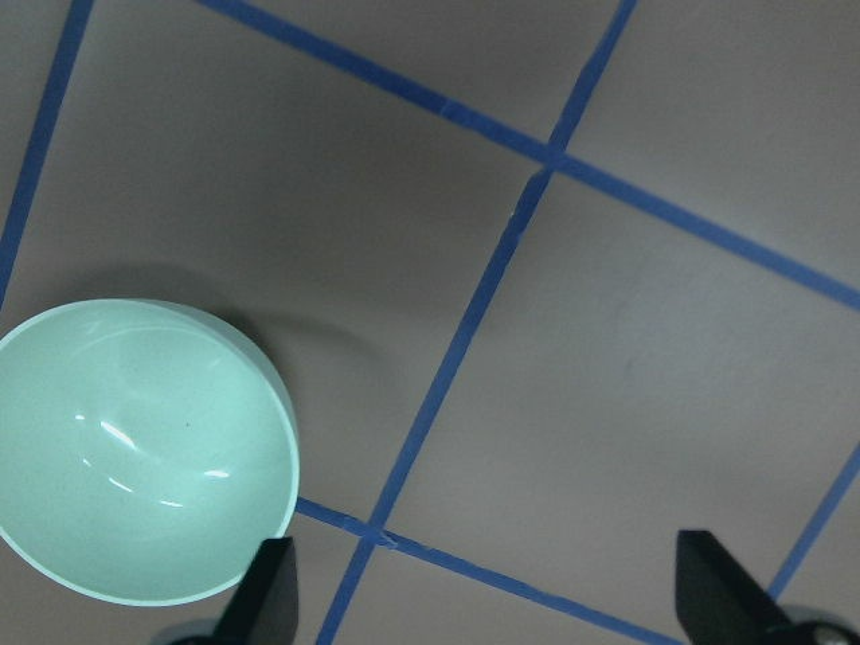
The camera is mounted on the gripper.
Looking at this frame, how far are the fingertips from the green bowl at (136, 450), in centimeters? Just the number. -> 24.8
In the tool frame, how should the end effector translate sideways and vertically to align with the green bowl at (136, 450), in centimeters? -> left 17.5; down 3.1
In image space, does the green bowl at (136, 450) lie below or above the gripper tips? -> above
